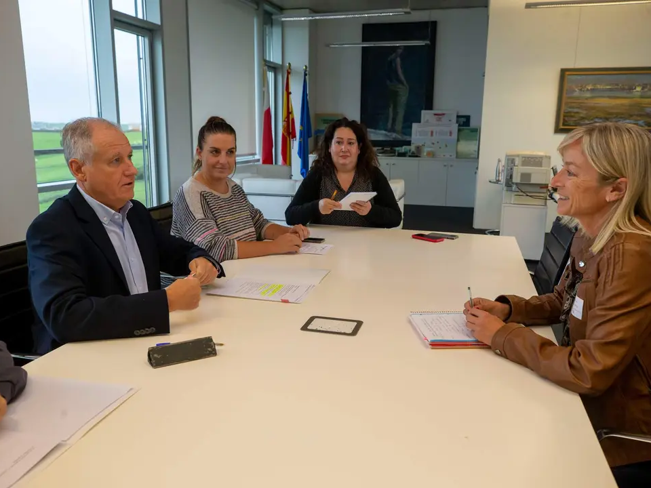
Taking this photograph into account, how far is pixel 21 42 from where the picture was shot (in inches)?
142

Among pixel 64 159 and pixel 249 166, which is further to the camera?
pixel 249 166

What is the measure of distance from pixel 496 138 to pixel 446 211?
215 centimetres

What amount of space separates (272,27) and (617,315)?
8.57 meters

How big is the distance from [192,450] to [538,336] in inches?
32.4

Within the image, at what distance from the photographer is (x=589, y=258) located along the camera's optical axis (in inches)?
50.8

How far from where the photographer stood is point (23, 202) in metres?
3.78

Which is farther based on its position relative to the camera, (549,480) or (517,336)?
(517,336)

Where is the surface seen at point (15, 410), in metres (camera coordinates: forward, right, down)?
(1.00, -0.61, 0.33)

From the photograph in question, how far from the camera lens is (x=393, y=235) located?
2.80 metres

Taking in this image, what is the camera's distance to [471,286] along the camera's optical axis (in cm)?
186

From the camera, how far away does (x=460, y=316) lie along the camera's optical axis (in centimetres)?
151

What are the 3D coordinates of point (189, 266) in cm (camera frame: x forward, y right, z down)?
(178, -48, 8)

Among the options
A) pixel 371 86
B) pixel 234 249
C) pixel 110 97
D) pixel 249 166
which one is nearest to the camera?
pixel 234 249

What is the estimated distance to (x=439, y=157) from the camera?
29.3 ft

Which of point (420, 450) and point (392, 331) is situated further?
point (392, 331)

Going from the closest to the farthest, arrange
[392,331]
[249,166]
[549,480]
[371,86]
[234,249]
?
1. [549,480]
2. [392,331]
3. [234,249]
4. [249,166]
5. [371,86]

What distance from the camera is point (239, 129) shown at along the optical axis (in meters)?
7.52

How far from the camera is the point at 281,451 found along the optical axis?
0.89 meters

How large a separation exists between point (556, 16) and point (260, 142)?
4563mm

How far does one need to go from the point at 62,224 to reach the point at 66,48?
3.83 metres

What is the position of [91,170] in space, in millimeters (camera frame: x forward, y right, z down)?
(1552, -714, -224)

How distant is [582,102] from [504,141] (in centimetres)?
100
